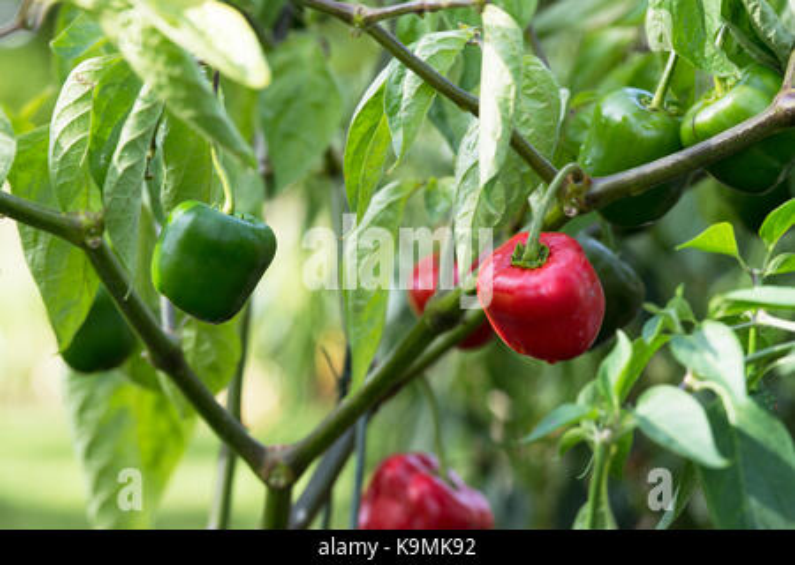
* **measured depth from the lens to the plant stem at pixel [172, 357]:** 0.54 m
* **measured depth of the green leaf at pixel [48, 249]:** 0.51 m
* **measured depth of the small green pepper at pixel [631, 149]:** 0.51 m
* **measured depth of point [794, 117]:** 0.46 m
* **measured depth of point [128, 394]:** 0.66 m
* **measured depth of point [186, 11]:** 0.38 m
